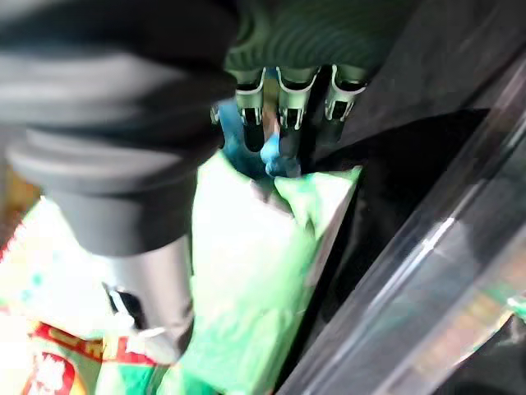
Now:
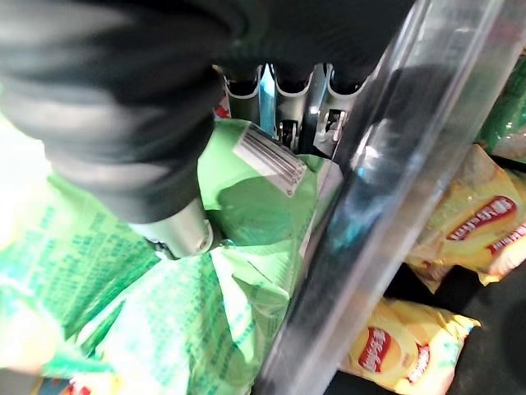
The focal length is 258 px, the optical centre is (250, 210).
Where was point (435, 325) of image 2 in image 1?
out of view
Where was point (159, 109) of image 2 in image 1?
on the gripper
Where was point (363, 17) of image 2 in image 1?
on the gripper
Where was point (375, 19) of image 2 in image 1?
on the gripper
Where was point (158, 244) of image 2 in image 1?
on the gripper
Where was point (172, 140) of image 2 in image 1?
on the gripper
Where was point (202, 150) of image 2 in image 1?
on the gripper
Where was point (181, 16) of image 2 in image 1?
on the gripper
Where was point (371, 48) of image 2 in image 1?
on the gripper
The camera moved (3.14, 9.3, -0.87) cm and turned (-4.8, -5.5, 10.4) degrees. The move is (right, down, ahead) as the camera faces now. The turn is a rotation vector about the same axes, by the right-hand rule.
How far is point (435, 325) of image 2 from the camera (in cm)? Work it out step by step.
Same point in image 1: out of view, so can't triangulate
Estimated depth ≈ 39.4 cm
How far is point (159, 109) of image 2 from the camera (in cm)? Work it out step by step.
Same point in image 1: it moves with the camera, so can't triangulate
Estimated depth ≈ 4.7 cm
